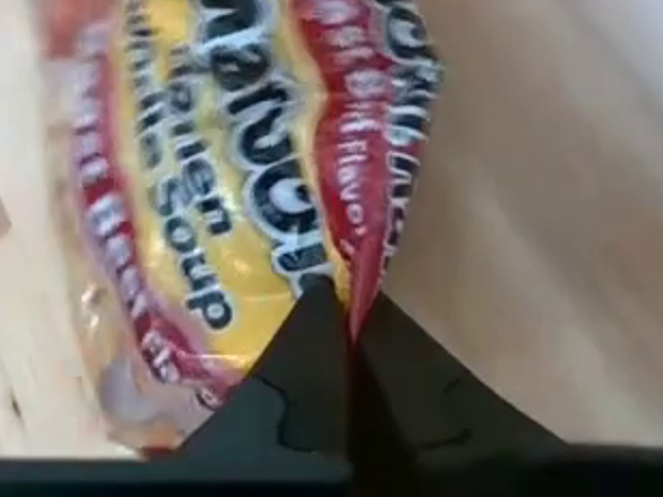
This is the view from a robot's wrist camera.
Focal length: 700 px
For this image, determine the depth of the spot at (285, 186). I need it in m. 0.109 metres
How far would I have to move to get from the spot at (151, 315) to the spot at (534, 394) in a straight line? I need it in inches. 3.1 inches
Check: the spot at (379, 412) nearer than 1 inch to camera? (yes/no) no
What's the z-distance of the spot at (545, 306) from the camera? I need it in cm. 14.5 centimetres
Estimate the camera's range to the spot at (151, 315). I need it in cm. 12.5 centimetres
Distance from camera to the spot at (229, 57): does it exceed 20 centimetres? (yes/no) no
